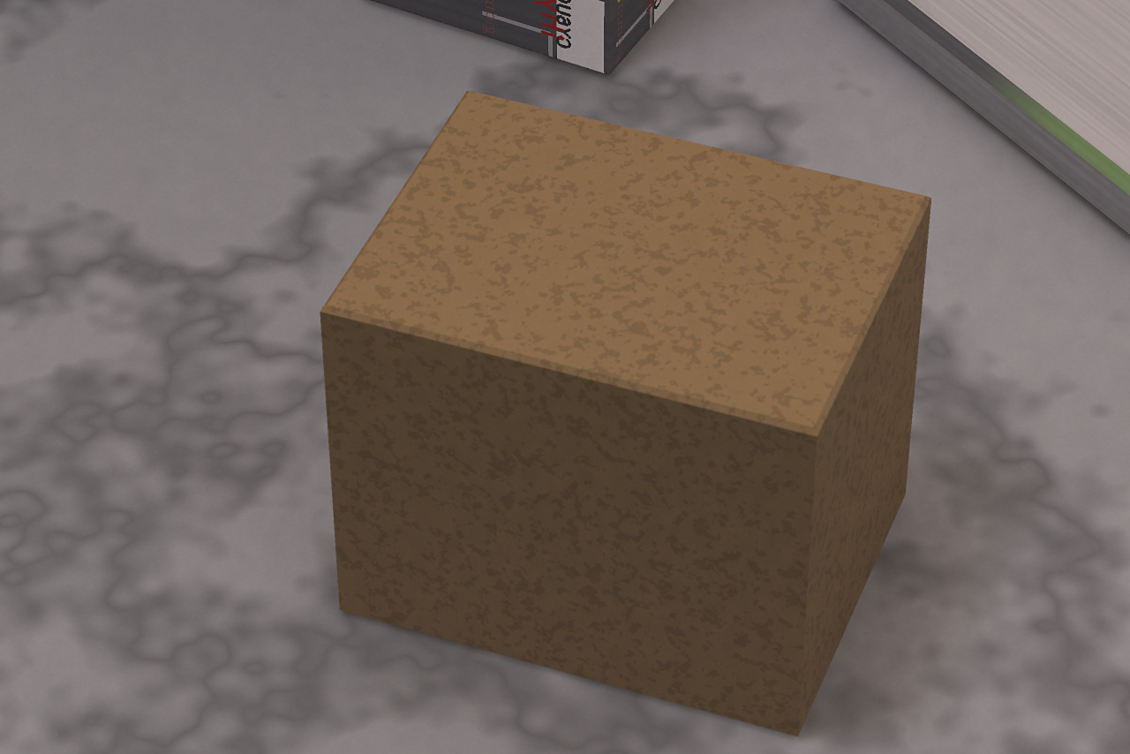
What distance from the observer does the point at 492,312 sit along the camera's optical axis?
49.8 cm

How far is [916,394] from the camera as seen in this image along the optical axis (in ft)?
1.902

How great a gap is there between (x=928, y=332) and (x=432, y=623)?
11.1 centimetres

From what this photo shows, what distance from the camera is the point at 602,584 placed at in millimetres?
515

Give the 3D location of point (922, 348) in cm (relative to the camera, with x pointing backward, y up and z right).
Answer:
(-58.8, 0.5, 6.2)

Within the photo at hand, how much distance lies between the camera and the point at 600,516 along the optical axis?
1.658 ft

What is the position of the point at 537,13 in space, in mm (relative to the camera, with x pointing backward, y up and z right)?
(-644, 68, -5)

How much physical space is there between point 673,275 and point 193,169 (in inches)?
5.89

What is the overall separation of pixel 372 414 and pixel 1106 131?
171mm

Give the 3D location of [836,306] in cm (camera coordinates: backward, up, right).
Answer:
(-49.9, 1.0, 4.0)

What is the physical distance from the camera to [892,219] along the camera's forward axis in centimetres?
51.4

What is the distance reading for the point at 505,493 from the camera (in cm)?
51.0

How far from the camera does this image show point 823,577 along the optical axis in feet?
1.669

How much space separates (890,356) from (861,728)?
0.057 meters

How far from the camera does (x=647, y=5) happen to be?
651 mm

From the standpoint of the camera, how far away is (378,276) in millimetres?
504

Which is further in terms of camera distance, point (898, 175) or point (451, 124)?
point (898, 175)

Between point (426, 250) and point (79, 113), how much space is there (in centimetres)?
15.1

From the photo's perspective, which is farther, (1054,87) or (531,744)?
(1054,87)

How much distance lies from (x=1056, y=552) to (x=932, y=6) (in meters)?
0.134

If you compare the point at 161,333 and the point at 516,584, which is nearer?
the point at 516,584
